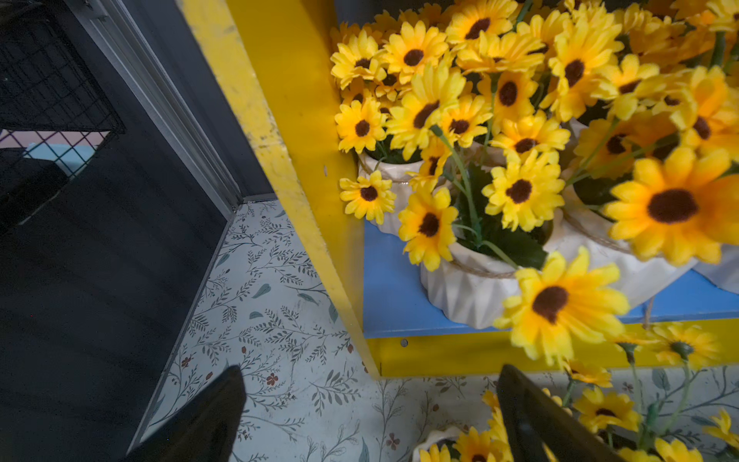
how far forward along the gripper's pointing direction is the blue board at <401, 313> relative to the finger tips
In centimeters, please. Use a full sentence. The forward offset of the blue board at <401, 313> from the gripper's fingertips along the gripper's axis is 10.4 cm.
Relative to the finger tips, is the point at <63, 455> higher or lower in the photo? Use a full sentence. In the photo, the point at <63, 455> appears lower than the finger tips.
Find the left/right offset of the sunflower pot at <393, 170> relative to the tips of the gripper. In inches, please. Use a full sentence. Relative to the jaws, the side-to-side position of the sunflower pot at <393, 170> is 0.8 in to the right.
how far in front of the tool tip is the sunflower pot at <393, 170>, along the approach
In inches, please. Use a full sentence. The along-axis distance from the fingertips to the sunflower pot at <393, 170> works out to 6.0 in.
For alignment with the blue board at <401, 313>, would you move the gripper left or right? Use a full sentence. Relative to the gripper, the blue board at <401, 313> is on the right.
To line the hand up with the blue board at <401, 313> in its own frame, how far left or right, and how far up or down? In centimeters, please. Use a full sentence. To line the gripper up with the blue board at <401, 313> in its own frame, it should move 2.7 cm to the right and 7.0 cm down.
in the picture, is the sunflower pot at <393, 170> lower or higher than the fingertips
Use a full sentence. In the picture, the sunflower pot at <393, 170> appears higher than the fingertips.
